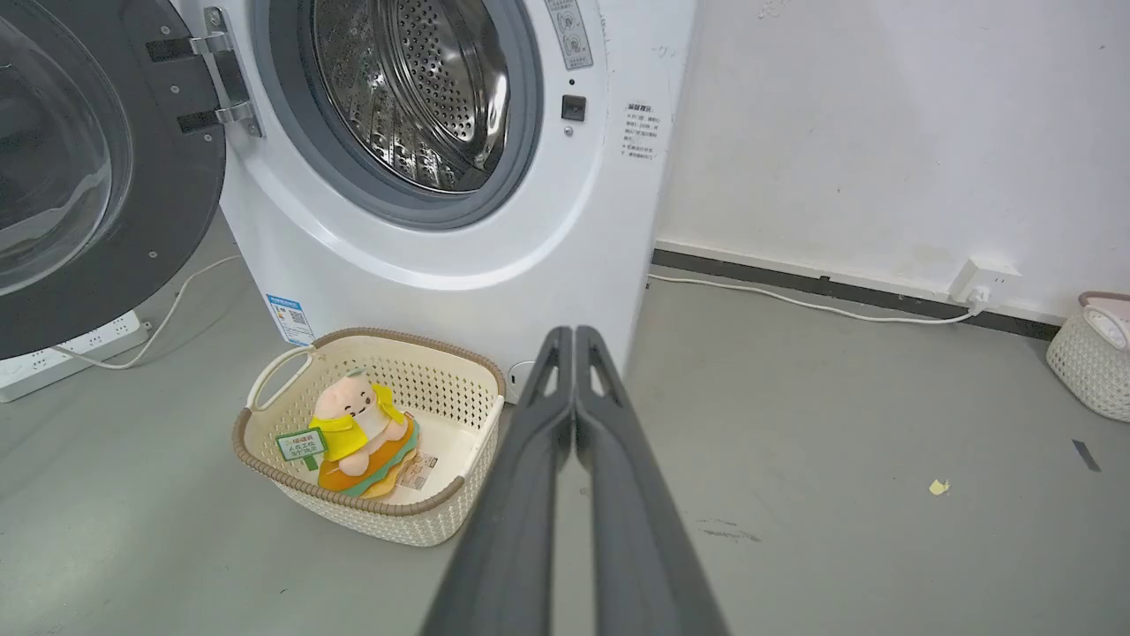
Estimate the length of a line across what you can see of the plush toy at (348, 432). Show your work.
Physical span: about 13.6 cm
Edges: (313, 410), (401, 466)
Span in pixels = sqrt((401 - 313)^2 + (466 - 410)^2) = 104 px
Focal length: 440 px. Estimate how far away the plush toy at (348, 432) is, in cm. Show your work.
Depth = focal length * physical span / span in pixels = 440 * 13.6 / 104 = 57.5 cm
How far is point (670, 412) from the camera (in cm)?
74.1
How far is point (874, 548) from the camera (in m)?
0.573
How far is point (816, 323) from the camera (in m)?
0.936
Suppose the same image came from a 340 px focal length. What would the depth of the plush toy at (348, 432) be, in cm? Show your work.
Depth = focal length * physical span / span in pixels = 340 * 13.6 / 104 = 44.5 cm
